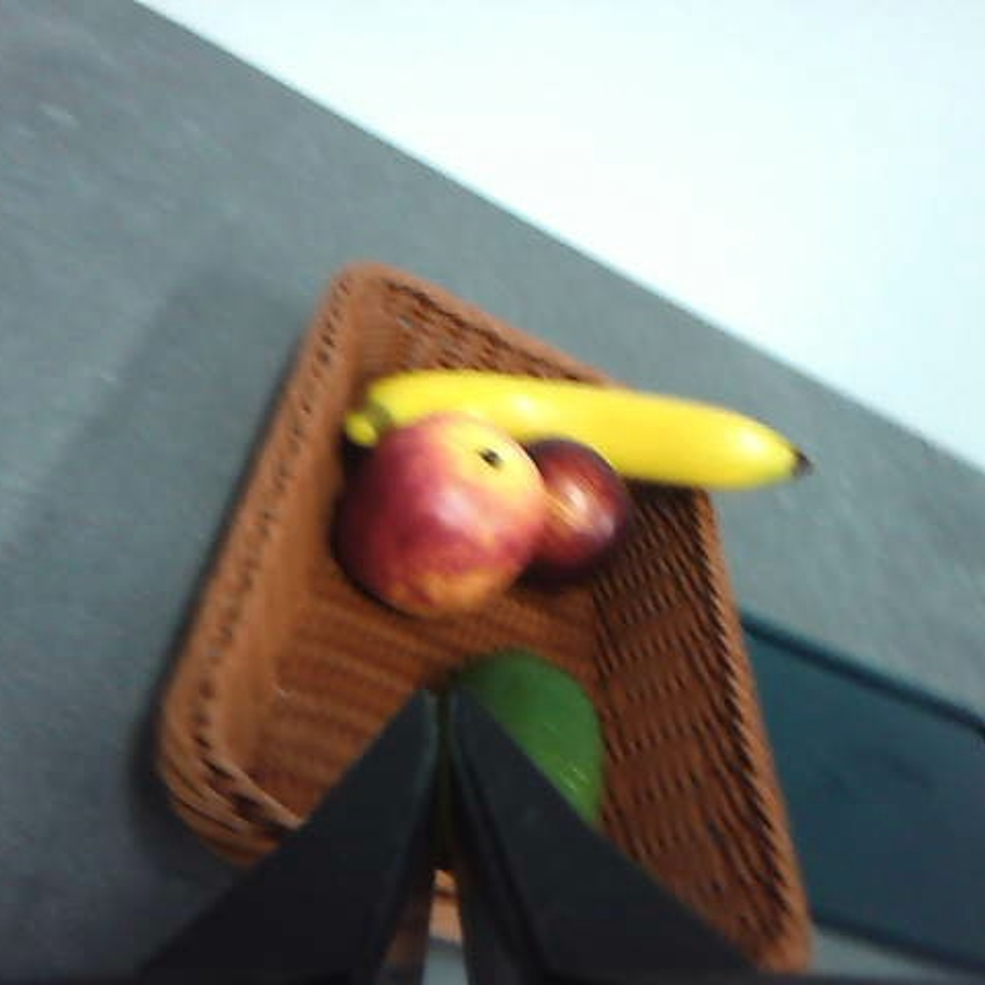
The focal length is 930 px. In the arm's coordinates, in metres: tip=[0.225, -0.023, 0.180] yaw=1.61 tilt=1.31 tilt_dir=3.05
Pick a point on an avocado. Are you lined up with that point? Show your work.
Avocado: at (544, 729)
Going straight down, the gripper lands: below the image
Gap right in the image ~ 0.081 m
Gap up in the image ~ 0.095 m
Image right, in the arm's axes = (cos(yaw), sin(yaw)) = (cos(1.61), sin(1.61)) = (-0.039, 0.999)
Image up, in the arm's axes = (-sin(yaw), cos(yaw)) = (-0.999, -0.039)
Move = gap right * image right + gap up * image up = 0.081 * (-0.039, 0.999) + 0.095 * (-0.999, -0.039) = (-0.098, 0.077) m
Target = tip + move = (0.225, -0.023) + (-0.098, 0.077) = (0.127, 0.054) m
Length of the move = sqrt((-0.098)**2 + 0.077**2) = 0.125 m
Lined up (within 0.02 m)? 0.125 >= 0.02, so no
